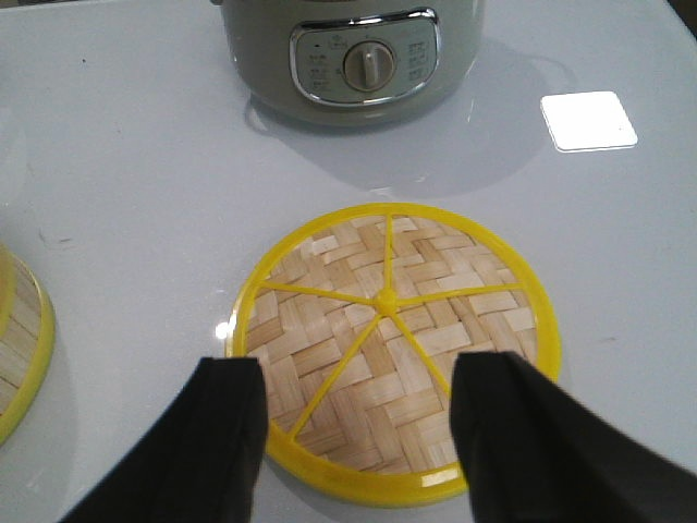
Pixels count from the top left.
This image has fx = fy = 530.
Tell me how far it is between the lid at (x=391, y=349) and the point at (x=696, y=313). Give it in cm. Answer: About 21.9 cm apart.
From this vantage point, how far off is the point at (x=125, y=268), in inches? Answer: Estimated at 17.0 in.
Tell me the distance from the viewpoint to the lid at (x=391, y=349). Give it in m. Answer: 0.339 m.
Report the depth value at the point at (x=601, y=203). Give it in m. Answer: 0.441 m from the camera.
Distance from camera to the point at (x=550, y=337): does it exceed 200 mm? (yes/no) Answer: yes
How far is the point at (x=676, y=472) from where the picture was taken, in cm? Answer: 6.8 cm or so.
